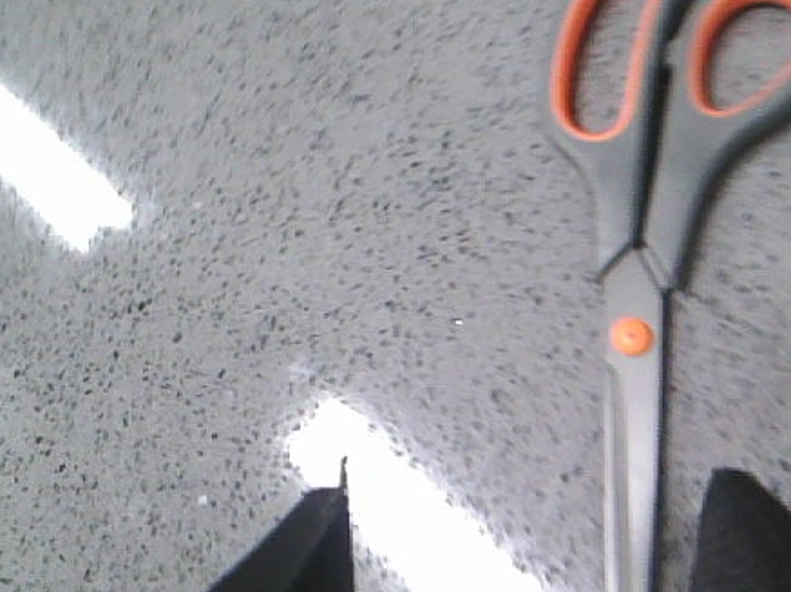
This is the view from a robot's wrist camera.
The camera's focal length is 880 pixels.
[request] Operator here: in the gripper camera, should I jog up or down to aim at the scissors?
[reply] Up.
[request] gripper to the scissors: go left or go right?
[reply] Right.
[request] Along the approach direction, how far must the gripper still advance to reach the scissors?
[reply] ~13.8cm.
